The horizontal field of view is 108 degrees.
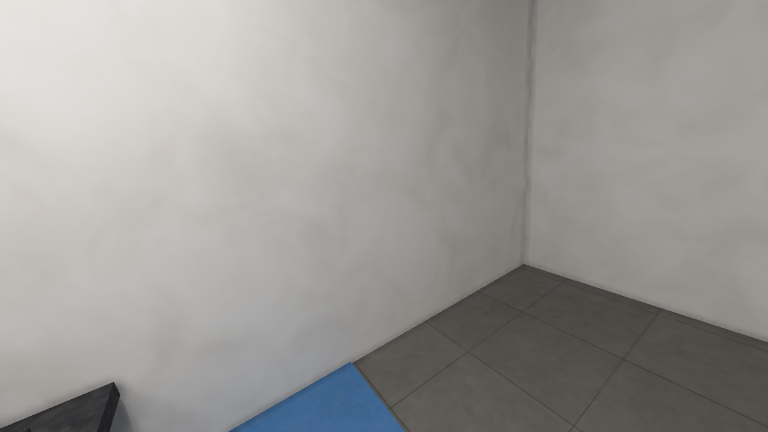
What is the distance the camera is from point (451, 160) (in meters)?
1.950

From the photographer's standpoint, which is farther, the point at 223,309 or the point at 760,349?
the point at 760,349

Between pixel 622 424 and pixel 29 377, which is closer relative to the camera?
pixel 29 377

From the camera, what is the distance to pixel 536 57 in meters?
2.214

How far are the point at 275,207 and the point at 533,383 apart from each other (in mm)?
1623

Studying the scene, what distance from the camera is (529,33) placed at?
219.1 cm

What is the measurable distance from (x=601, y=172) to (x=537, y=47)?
108.4 cm

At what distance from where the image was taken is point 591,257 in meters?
2.232

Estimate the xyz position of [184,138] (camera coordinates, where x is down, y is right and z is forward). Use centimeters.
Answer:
(-30.5, -78.6, 110.2)

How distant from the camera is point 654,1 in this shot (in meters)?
1.629

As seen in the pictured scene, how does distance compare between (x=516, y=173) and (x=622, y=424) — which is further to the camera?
(x=516, y=173)

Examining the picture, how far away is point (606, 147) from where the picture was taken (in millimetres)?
1981

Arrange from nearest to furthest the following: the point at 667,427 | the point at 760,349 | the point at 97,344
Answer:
the point at 97,344 → the point at 667,427 → the point at 760,349

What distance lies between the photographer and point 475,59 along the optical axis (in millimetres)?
1913

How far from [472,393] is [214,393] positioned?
4.213 feet

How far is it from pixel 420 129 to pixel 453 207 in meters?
0.627

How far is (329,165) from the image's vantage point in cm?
145.7

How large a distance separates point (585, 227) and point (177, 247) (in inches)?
105.05

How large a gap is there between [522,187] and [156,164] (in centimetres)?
255.6

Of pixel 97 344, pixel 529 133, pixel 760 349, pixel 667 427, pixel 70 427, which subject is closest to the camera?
pixel 70 427

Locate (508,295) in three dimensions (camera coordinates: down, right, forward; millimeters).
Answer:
(646, 1012, 2274)

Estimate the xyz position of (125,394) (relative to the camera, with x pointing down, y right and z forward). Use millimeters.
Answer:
(726, -1051, 1137)

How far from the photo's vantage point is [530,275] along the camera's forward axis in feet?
8.302
